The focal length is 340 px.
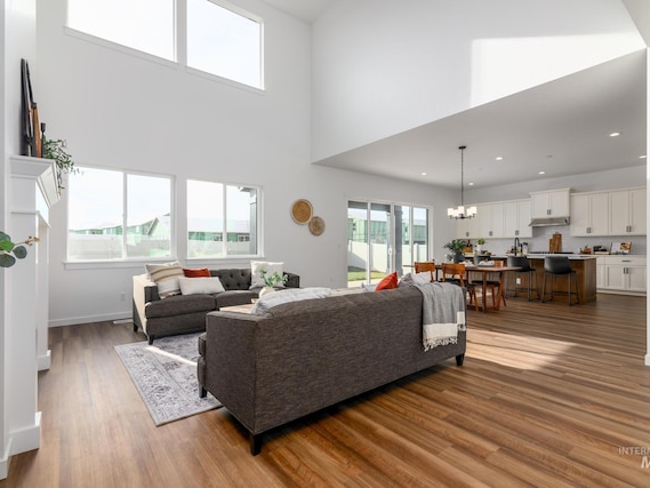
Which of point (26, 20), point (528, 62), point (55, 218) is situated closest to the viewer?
point (26, 20)

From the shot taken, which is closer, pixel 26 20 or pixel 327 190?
pixel 26 20

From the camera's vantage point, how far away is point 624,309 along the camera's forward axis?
5485 mm

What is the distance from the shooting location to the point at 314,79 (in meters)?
7.16

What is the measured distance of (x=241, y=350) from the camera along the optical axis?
188 centimetres

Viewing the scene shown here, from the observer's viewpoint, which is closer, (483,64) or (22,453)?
(22,453)

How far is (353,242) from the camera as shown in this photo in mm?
8137

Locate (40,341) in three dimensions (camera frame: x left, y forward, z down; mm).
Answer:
(2609, 3176, 893)

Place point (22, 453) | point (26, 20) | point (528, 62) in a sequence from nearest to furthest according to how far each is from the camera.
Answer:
point (22, 453)
point (26, 20)
point (528, 62)

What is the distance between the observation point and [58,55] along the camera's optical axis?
4704 millimetres

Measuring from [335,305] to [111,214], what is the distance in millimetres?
4608

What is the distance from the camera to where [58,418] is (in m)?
2.22

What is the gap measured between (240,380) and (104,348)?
106 inches

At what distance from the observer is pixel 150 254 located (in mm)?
5488

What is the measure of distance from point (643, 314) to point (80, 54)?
9143mm

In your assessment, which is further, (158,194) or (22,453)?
(158,194)

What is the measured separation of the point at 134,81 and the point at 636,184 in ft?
33.0

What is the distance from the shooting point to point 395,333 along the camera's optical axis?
97.9 inches

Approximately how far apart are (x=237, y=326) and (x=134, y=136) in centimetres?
462

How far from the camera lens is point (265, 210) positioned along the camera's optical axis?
6.56 metres

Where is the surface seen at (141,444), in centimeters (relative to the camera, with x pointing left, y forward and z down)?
(103, 193, 113)

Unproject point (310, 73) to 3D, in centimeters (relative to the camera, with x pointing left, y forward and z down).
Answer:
(31, 727, -368)

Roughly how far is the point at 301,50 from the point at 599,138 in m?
5.83
